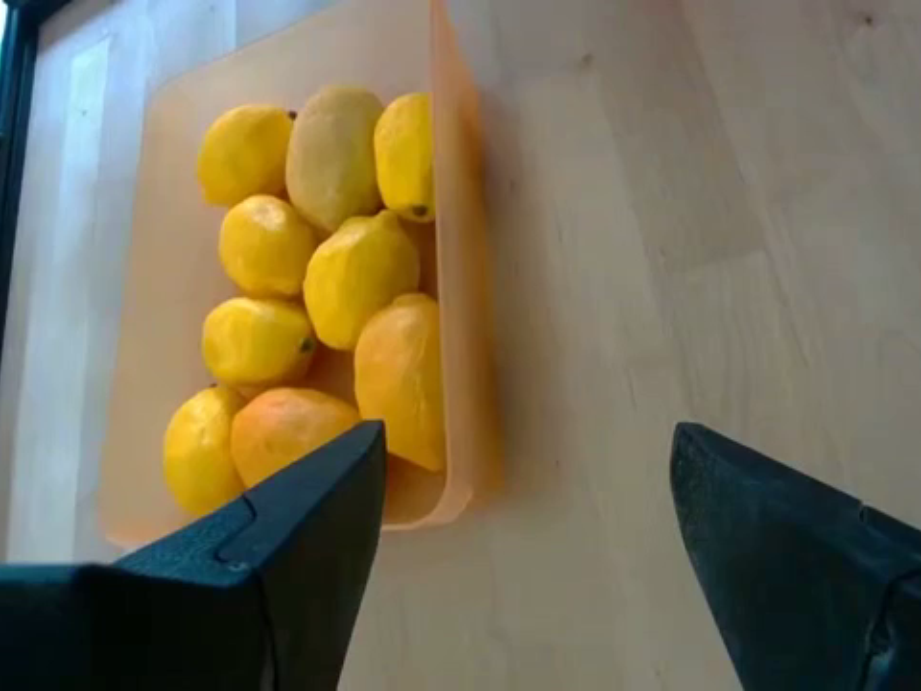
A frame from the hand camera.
Query: Does the lemon @ (363, 271) lie on the left-hand or right-hand side of the gripper?
Result: Left, that's it.
Query: Forward gap along the gripper's pointing direction between gripper tips and the lemon @ (363, 271) (mm)?
Result: Looks like 180mm.
